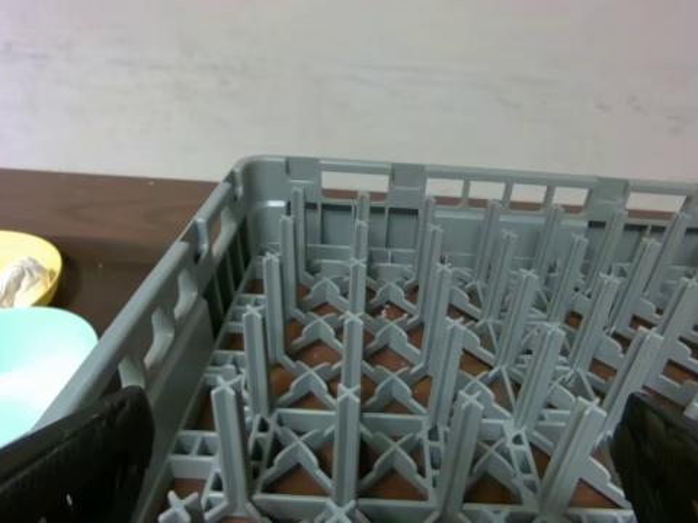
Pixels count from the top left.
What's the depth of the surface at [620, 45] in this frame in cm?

51.7

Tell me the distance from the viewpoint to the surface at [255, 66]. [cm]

55.0

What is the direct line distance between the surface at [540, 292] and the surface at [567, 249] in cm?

5.8

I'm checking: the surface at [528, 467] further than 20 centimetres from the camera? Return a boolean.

true

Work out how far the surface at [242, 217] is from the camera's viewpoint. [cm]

40.0

